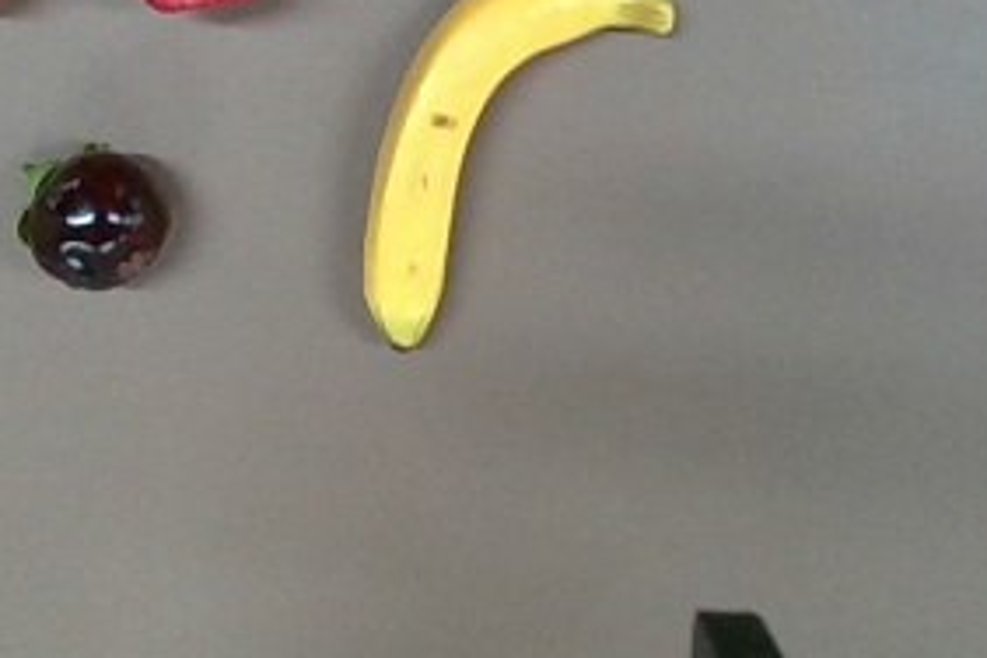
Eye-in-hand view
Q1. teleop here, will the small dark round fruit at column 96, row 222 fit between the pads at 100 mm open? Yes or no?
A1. Yes.

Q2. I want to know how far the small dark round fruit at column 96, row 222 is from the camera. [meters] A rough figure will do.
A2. 0.58 m.

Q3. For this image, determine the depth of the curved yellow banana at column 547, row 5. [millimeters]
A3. 570 mm.

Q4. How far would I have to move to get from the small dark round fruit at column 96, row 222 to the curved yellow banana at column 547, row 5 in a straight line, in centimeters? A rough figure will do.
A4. 21 cm.

